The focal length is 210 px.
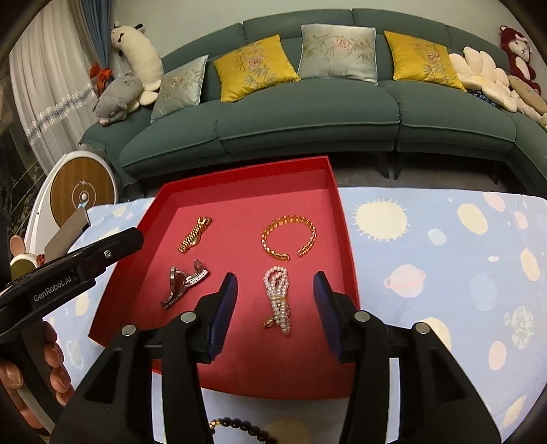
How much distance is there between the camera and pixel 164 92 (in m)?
1.02

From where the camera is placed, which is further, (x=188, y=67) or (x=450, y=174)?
(x=188, y=67)

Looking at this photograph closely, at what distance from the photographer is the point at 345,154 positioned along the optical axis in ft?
3.38

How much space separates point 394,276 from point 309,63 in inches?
43.54

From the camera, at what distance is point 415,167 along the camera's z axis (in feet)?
2.76

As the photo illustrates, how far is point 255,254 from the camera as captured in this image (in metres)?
0.22

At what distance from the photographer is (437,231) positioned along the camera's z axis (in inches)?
7.17

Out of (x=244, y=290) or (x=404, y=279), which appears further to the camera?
(x=244, y=290)

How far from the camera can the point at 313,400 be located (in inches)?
4.29

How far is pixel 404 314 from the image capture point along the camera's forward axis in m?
0.14

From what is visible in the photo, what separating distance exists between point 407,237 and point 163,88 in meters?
1.50

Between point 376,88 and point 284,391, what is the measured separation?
0.94 metres

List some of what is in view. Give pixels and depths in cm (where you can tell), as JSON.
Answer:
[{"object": "pearl bracelet", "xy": [279, 302]}, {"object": "green sofa", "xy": [307, 113], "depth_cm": 65.7}, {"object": "dark bead bracelet", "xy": [239, 426]}, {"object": "gold chain bangle", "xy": [289, 237]}, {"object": "gold watch", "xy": [195, 234], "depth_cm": 25.3}, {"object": "grey card", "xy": [67, 232]}]

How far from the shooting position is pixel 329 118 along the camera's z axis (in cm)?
64.1

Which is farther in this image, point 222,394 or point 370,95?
point 370,95

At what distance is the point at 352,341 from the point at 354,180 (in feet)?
2.95

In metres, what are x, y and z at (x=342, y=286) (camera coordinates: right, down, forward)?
(0.061, 0.057, 0.173)

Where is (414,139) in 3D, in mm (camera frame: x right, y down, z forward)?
(518, -303, 604)
